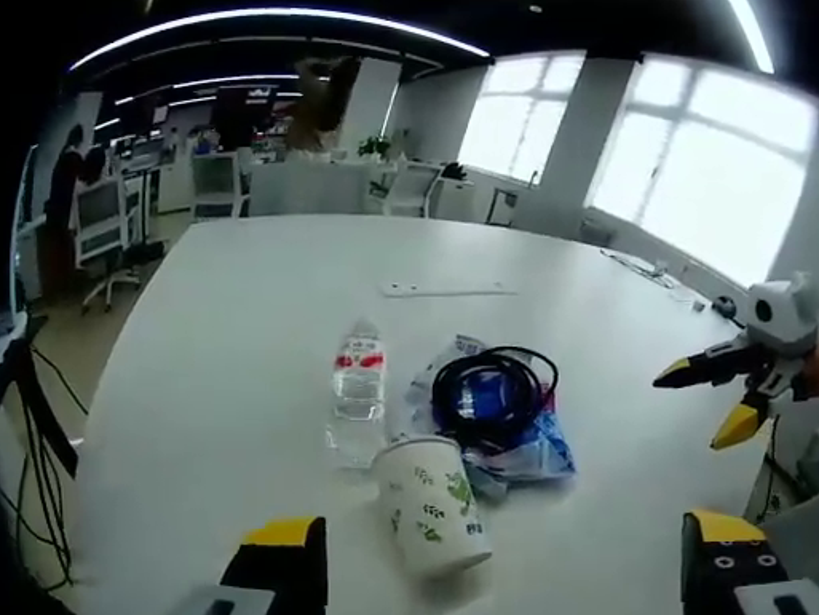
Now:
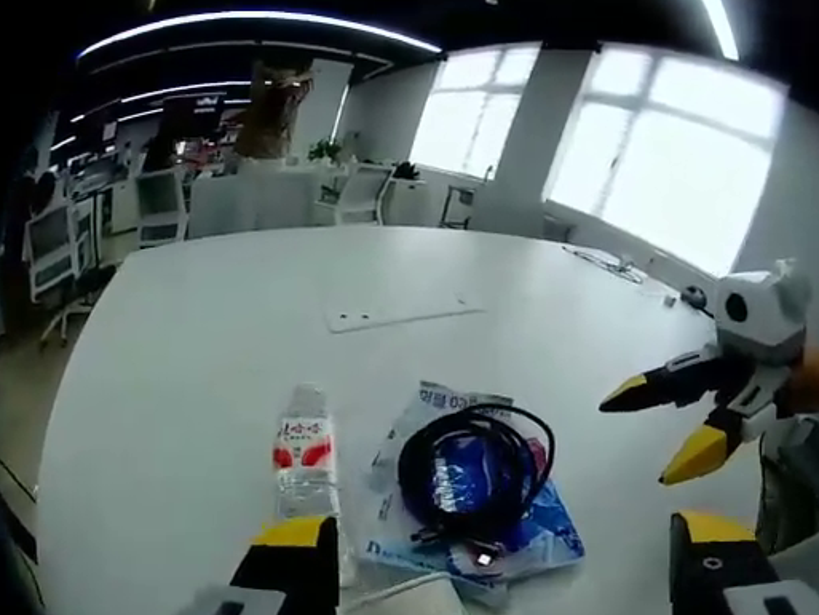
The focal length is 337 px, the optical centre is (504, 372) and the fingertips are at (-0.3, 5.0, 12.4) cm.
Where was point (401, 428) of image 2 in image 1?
[437, 363]
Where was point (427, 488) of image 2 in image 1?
[453, 403]
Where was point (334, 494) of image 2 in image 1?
[376, 405]
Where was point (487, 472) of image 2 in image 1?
[503, 396]
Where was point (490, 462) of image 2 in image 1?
[506, 390]
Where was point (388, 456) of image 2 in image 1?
[425, 380]
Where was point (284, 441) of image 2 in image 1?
[347, 351]
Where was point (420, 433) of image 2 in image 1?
[452, 364]
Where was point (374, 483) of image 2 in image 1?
[411, 397]
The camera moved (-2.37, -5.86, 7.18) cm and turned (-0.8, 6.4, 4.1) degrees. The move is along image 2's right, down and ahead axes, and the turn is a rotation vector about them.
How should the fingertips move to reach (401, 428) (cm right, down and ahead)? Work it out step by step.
Match in image 1: (437, 363)
Lens distortion: small
Corrected for the turn = (437, 363) rotated by (0.8, -6.4, -4.1) degrees = (396, 364)
Disparity in y = 364 − 428 = -64 px
Pixels from centre = 364 − 372 = -8 px
Depth = (focal length × move down − pixels from centre × move ahead) / disparity = (337 × (-5.86) − (-8) × 7.18) / (-64) = (-1974.82 − (-57.44)) / (-64) = -1917.38 / (-64) = 30.0 cm
Right of the camera ≈ -9.6 cm
Down from the camera ≈ 5.2 cm
Offset = (right, down, depth) − fingertips = (-9.6, 5.2, 30.0) − (-0.3, 5.0, 12.4) = (-9.3, 0.2, 17.6) cm
Between the fingers? no
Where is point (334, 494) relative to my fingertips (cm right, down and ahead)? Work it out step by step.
Match in image 1: (376, 405)
Lens distortion: too large to triangulate
Depth ≈ 18.8 cm
Right of the camera ≈ -11.0 cm
Down from the camera ≈ 7.9 cm
Offset = (right, down, depth) − fingertips = (-11.0, 7.9, 18.8) − (-0.3, 5.0, 12.4) = (-10.7, 2.9, 6.4) cm
Between the fingers? no
